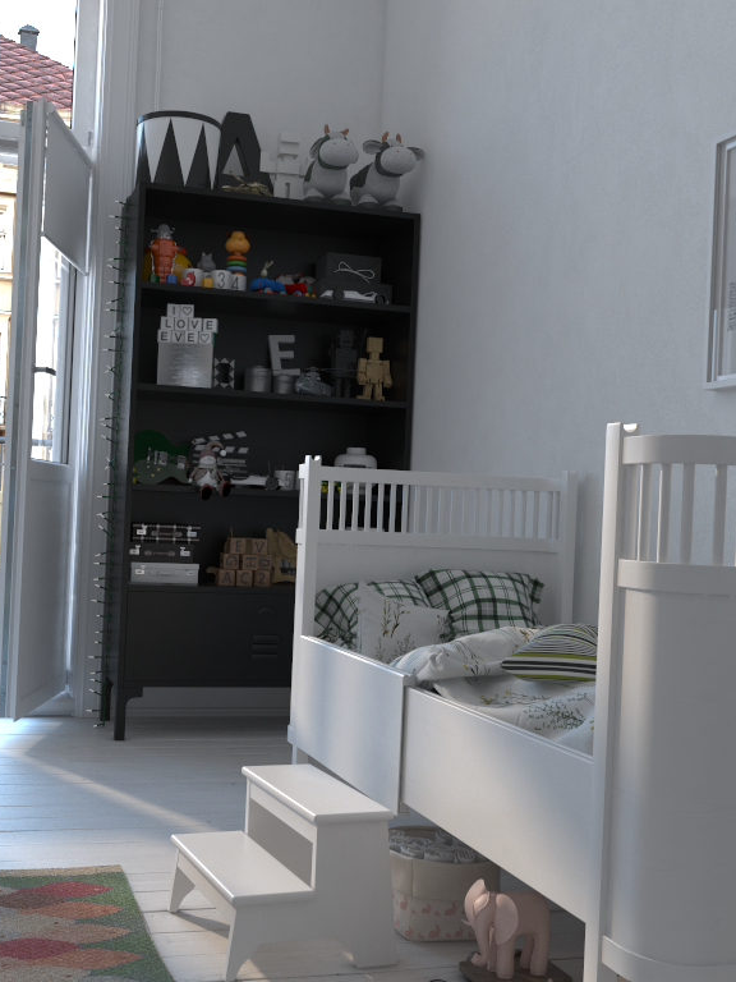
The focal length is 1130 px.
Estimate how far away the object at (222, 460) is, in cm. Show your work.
Endpoints: (190, 473), (249, 473)
True span ≈ 19.5 cm
Span in the image = 249 - 190 = 59 px
Depth = focal length × true span / span in the image = 1130 × 19.5 / 59 = 373.5 cm
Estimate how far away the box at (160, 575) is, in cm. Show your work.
Endpoints: (130, 572), (198, 573)
True span ≈ 21.6 cm
Span in the image = √((198 - 130)² + (573 - 572)²) = 68 px
Depth = focal length × true span / span in the image = 1130 × 21.6 / 68 = 358.9 cm
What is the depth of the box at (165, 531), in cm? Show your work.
Endpoints: (131, 532), (198, 534)
True span ≈ 21.6 cm
Span in the image = √((198 - 131)² + (534 - 532)²) = 67 px
Depth = focal length × true span / span in the image = 1130 × 21.6 / 67 = 364.3 cm
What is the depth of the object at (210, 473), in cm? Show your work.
Endpoints: (207, 441), (207, 499)
True span ≈ 17.6 cm
Span in the image = 499 - 441 = 58 px
Depth = focal length × true span / span in the image = 1130 × 17.6 / 58 = 342.9 cm
